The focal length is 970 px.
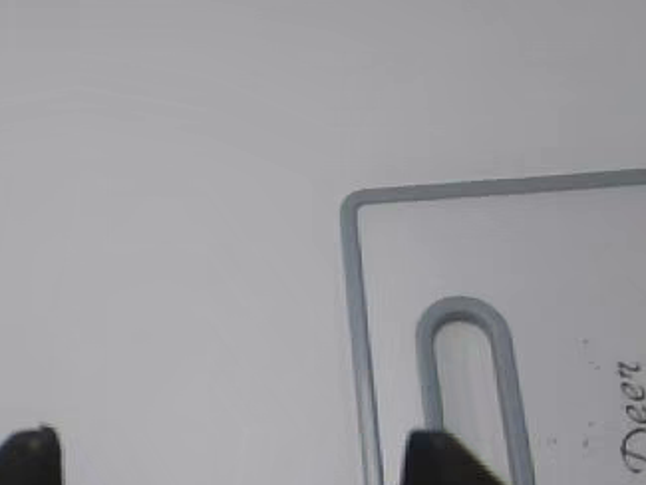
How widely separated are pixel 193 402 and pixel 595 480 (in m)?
0.170

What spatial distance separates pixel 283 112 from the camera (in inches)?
19.38

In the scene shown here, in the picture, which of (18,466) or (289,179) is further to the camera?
(289,179)

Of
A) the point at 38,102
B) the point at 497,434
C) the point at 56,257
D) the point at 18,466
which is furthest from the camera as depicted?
the point at 38,102

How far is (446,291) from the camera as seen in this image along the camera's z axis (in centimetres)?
44.7

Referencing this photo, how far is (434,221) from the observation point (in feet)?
1.511

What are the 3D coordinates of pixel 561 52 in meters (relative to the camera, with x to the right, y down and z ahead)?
(0.116, -0.093, 0.499)

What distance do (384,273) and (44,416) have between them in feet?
0.552

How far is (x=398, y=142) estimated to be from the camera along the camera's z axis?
19.01 inches

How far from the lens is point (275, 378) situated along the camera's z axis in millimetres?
438

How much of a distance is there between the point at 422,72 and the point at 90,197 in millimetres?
177

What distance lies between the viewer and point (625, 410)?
1.391 ft

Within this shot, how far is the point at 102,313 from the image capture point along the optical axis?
45.3 centimetres

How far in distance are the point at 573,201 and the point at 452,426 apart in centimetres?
11.9

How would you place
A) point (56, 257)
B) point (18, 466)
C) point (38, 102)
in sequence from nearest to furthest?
point (18, 466), point (56, 257), point (38, 102)

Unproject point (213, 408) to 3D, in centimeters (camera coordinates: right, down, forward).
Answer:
(-4.9, 7.4, 43.3)

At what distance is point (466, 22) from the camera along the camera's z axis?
0.509 m

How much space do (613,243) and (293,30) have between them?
19.0 cm

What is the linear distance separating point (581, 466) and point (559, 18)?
0.733 feet

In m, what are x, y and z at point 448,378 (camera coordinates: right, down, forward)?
(0.054, 0.059, 0.435)

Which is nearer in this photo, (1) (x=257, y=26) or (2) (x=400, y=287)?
(2) (x=400, y=287)

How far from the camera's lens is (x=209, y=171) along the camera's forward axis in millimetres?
480
